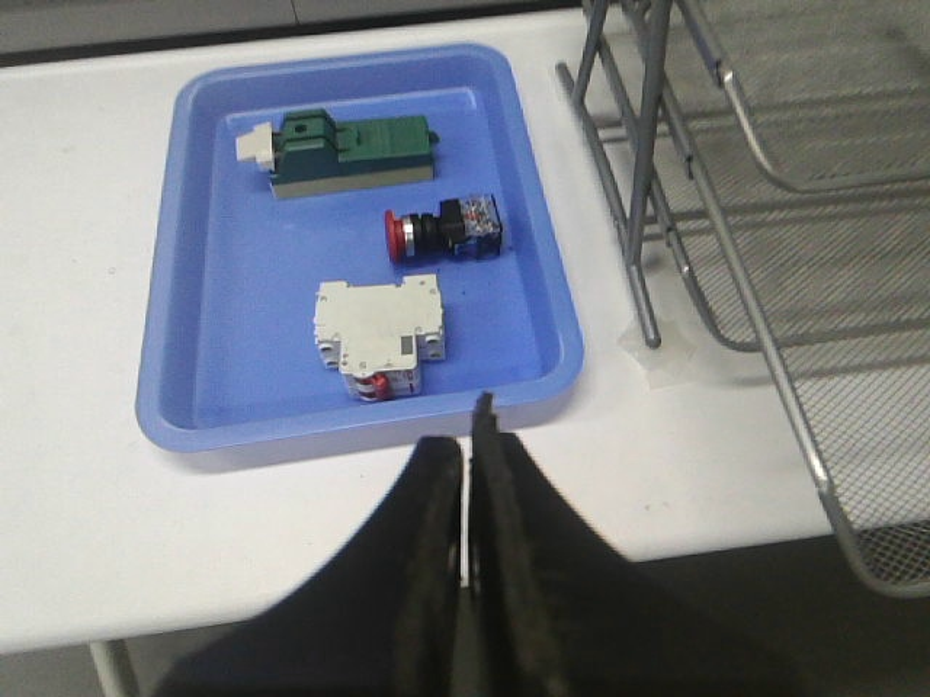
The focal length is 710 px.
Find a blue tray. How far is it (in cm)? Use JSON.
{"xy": [234, 373], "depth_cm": 44.8}
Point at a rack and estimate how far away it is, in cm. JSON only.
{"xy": [805, 294], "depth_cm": 45.9}
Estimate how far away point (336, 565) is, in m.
0.07
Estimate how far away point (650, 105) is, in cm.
38.4
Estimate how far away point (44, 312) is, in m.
0.48
